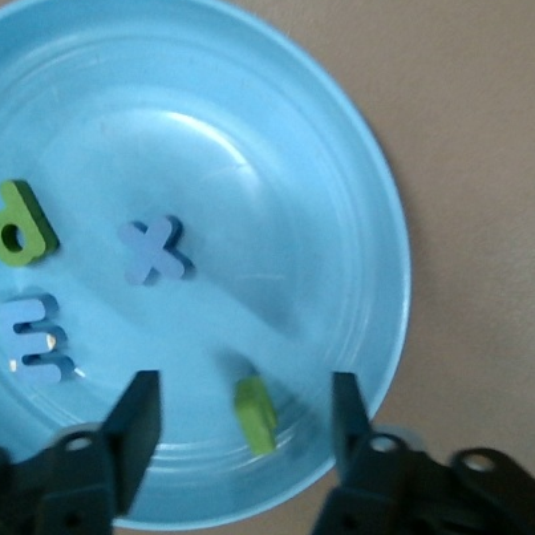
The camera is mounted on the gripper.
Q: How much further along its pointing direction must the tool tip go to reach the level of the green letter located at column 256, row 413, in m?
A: roughly 0.02 m
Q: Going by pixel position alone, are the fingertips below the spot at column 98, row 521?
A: no
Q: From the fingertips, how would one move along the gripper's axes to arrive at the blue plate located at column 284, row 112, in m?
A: 0.01 m right; 0.10 m up; 0.02 m forward
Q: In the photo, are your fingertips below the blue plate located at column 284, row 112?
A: yes
